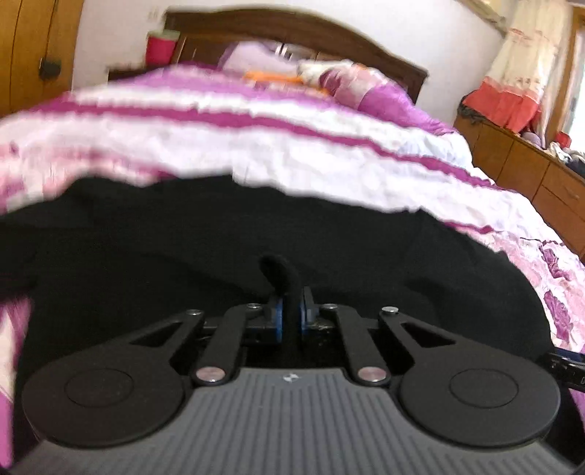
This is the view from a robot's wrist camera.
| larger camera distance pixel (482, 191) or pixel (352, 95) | pixel (352, 95) |
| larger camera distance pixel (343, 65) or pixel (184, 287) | pixel (343, 65) |
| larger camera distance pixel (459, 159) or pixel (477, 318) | pixel (459, 159) |
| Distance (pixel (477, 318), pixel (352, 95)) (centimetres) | 107 |
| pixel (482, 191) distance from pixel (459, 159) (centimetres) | 33 |
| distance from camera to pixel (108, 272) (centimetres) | 14 |
